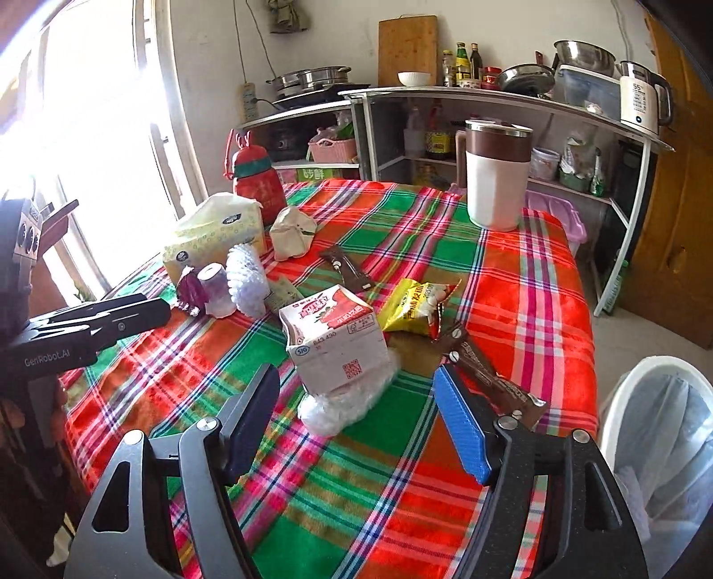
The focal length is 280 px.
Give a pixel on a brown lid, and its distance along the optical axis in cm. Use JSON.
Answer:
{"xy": [499, 142], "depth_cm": 23.9}

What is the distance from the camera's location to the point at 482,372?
0.515 feet

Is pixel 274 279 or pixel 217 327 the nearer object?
pixel 217 327

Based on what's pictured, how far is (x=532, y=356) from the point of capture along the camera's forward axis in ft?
0.55

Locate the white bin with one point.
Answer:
[659, 445]

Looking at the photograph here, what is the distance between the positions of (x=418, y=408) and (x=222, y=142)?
144.9cm

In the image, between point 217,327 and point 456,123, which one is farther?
point 456,123

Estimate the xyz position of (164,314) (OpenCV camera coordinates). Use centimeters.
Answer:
(-12.3, 0.9, 14.7)

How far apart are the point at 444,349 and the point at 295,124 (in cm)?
136.5

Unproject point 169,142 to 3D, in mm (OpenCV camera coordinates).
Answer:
(-894, -760, 938)

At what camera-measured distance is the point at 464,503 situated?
0.352ft

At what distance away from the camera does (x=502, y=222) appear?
297 mm

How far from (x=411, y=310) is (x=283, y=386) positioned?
10.5 centimetres

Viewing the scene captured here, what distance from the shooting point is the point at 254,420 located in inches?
3.30

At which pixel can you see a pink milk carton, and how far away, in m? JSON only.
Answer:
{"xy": [338, 338], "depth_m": 0.140}

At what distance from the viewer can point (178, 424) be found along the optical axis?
15.9 centimetres

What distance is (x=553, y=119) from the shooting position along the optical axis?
29.77 inches

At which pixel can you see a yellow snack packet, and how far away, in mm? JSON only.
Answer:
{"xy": [419, 307], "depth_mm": 188}

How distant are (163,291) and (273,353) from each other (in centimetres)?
21.5

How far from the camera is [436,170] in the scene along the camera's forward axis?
45.52 inches

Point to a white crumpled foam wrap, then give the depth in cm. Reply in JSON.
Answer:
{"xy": [343, 403], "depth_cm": 14.4}

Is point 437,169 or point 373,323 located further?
point 437,169
